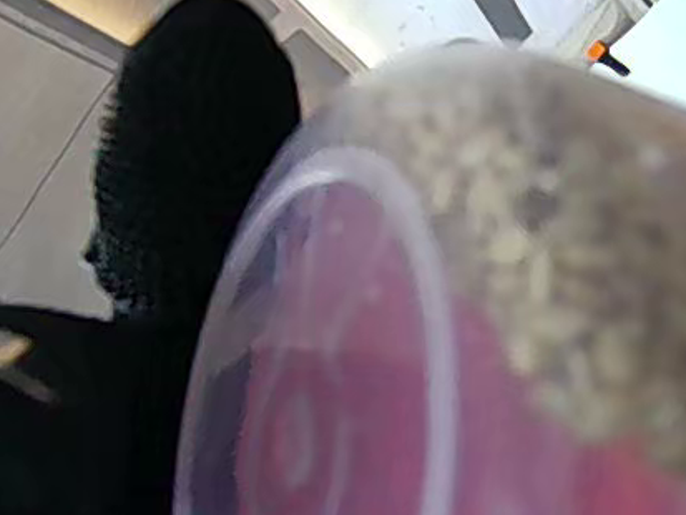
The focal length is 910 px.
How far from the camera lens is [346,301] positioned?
73 millimetres

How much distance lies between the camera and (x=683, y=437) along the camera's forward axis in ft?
0.192

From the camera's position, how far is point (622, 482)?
0.059 metres

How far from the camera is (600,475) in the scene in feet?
0.195

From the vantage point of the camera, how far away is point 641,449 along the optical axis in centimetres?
5.9

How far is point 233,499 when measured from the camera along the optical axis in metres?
0.076

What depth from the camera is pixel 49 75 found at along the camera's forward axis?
869 millimetres

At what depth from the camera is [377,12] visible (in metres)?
1.023

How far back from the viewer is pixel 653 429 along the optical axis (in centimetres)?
5.9
